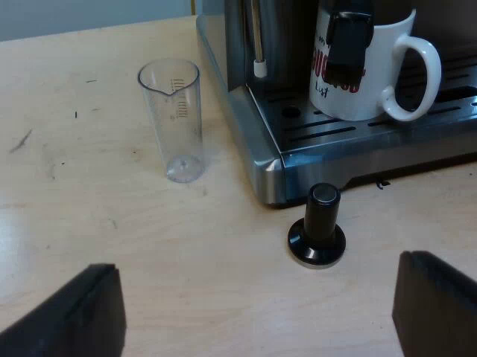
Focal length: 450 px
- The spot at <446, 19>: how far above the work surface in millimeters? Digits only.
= 96
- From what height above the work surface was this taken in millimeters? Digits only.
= 325
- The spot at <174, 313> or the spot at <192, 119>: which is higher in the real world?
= spot at <192, 119>
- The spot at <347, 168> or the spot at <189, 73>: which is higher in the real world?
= spot at <189, 73>
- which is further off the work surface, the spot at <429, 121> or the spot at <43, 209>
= spot at <429, 121>
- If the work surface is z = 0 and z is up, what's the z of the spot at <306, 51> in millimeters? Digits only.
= 90
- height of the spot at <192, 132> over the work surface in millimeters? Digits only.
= 58
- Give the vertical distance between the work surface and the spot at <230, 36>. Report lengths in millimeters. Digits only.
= 108
